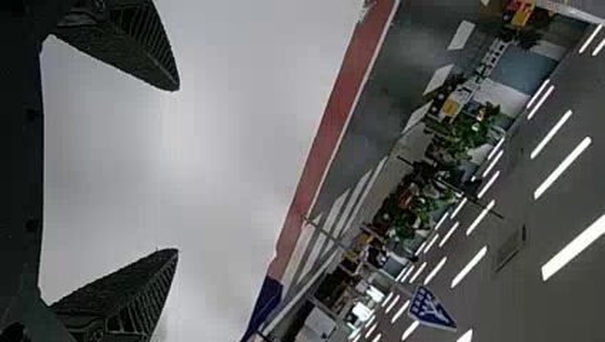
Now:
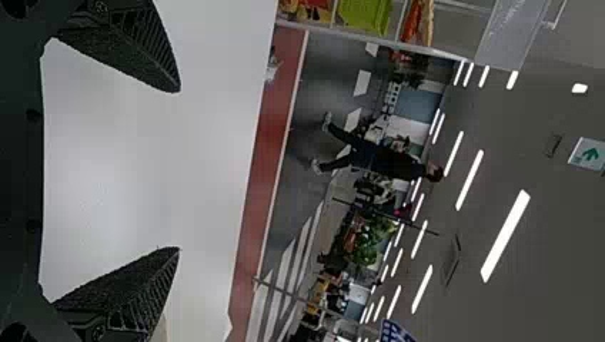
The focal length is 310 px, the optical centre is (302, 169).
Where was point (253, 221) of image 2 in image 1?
[313, 164]
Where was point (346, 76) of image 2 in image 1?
[444, 25]
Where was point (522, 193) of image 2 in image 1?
out of view
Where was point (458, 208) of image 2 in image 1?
[536, 197]
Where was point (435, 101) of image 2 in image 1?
[547, 69]
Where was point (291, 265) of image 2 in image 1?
[341, 212]
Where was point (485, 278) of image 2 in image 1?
[545, 276]
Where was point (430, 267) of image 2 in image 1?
[484, 248]
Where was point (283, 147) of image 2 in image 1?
[358, 94]
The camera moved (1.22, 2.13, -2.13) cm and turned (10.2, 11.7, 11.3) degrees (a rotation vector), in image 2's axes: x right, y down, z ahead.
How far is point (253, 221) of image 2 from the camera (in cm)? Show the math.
Match in image 1: (313, 164)
Lens distortion: small
Without the rotation = (313, 164) rotated by (-10.2, -11.7, -11.3) degrees = (254, 224)
Parallax in y = 224 - 221 = 3 px, too small to triangulate
Depth by eye ≈ 335.9 cm
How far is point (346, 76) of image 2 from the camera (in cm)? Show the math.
Match in image 1: (444, 25)
Lens distortion: small
Without the rotation = (444, 25) rotated by (-10.2, -11.7, -11.3) degrees = (345, 78)
Parallax in y = 78 - 76 = 2 px, too small to triangulate
Depth by eye ≈ 530.0 cm
